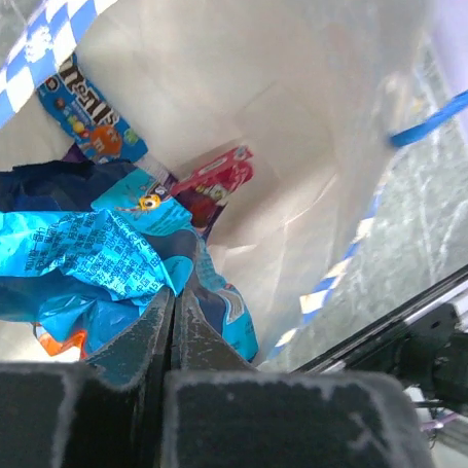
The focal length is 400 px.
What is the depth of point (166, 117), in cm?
41.0
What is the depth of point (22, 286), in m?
0.148
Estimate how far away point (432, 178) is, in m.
0.576
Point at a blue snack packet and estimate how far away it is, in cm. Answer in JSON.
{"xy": [104, 136], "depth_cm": 37.2}
